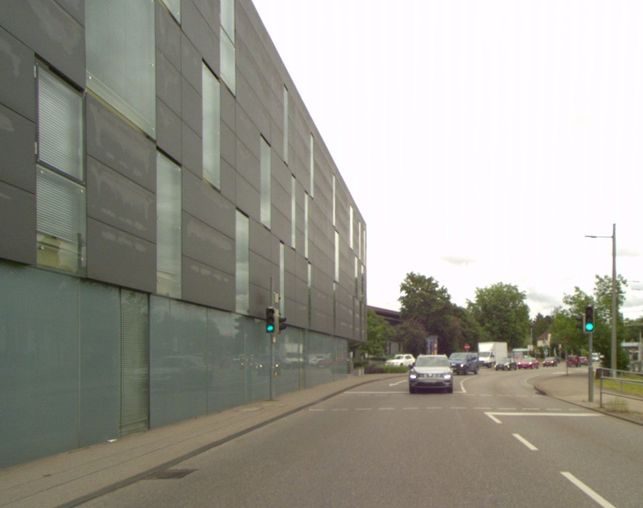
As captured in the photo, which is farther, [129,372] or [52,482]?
[129,372]

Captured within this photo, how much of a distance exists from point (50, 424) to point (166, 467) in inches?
79.7

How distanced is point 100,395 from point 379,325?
43.8 m

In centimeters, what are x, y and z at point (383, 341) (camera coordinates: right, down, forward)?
(595, 813, 4311)

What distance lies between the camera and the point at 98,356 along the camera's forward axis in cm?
929

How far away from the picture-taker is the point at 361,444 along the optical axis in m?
8.39

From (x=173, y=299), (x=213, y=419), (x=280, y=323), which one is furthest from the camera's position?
(x=280, y=323)

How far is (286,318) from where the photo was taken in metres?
19.1

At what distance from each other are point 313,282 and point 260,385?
309 inches

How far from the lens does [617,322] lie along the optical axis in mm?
28816

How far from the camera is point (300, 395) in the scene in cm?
1904

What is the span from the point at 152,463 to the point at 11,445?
1.82 m

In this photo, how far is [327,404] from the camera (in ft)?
51.9

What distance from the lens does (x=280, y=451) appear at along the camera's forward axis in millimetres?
8263

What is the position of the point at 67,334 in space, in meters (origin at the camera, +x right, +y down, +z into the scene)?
(-4.09, 1.43, 8.70)

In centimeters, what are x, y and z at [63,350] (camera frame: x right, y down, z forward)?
(-411, 169, 854)

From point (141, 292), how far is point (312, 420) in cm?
511

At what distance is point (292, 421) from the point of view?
39.5 feet

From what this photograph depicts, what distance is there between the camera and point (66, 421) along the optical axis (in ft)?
27.3

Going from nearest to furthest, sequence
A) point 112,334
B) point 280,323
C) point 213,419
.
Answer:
point 112,334, point 213,419, point 280,323

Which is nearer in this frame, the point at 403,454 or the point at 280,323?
the point at 403,454

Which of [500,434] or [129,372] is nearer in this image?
[500,434]

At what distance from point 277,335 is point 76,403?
28.1 ft
